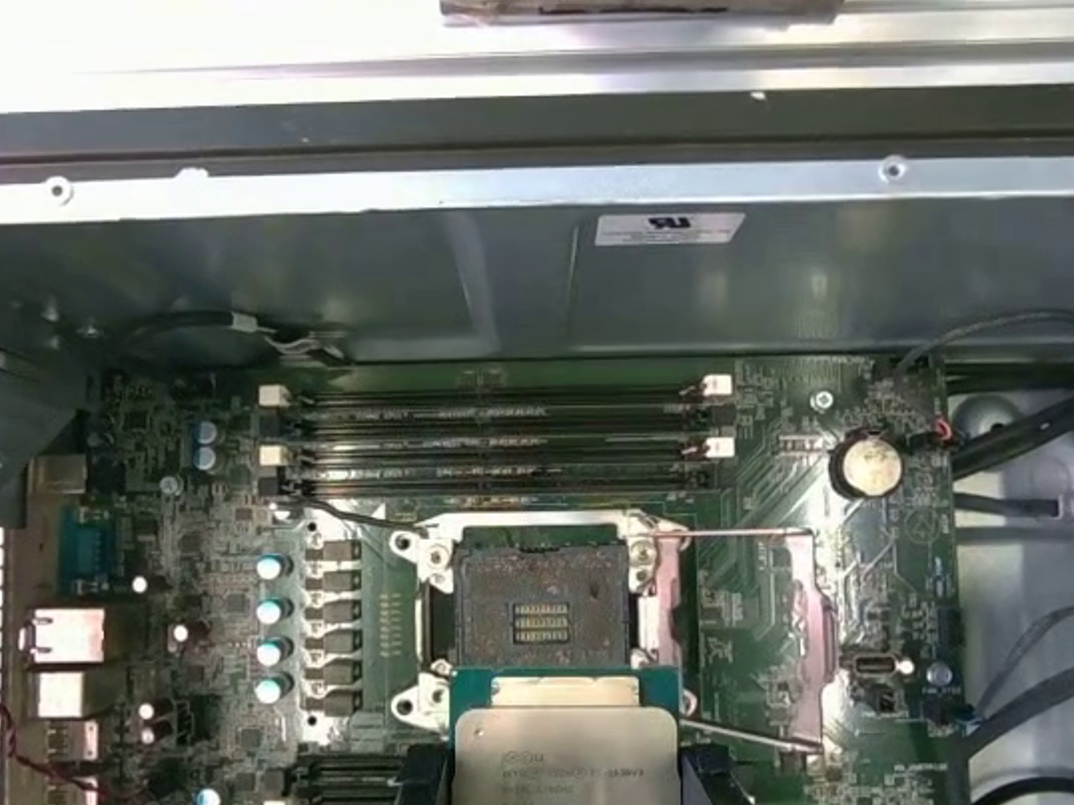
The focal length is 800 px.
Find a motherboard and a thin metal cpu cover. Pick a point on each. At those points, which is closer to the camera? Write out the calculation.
Motherboard: pixel (304, 552), depth ≈ 27.4 cm
Thin metal cpu cover: pixel (565, 792), depth ≈ 15.1 cm
Comparison: 15.1 < 27.4
Answer: thin metal cpu cover
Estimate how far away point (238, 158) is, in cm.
13.1
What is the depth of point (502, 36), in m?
0.30
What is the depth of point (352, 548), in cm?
27.0
